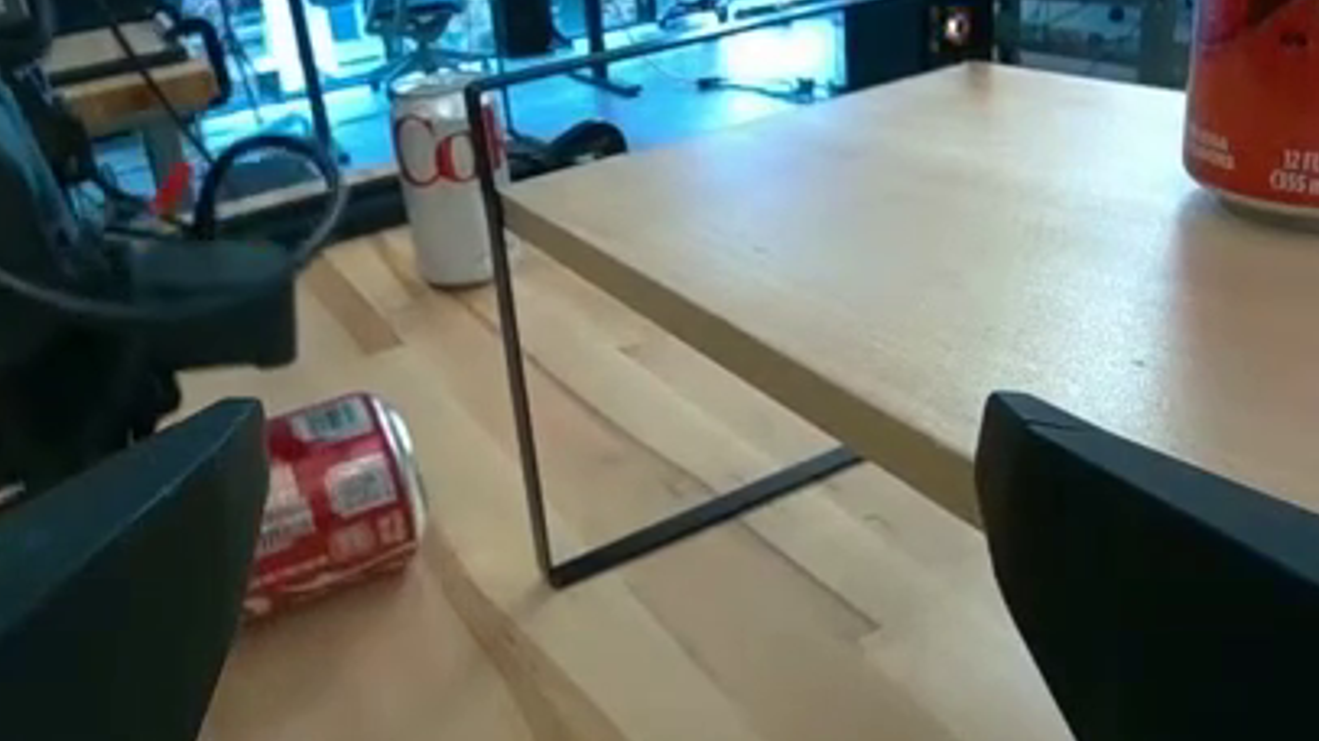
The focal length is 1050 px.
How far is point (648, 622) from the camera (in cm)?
35.7
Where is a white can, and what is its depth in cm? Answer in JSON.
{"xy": [433, 144], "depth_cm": 64.0}
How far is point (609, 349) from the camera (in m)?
0.529
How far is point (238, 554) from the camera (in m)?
0.097
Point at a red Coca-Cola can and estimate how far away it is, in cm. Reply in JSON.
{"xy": [339, 537], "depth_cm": 37.5}
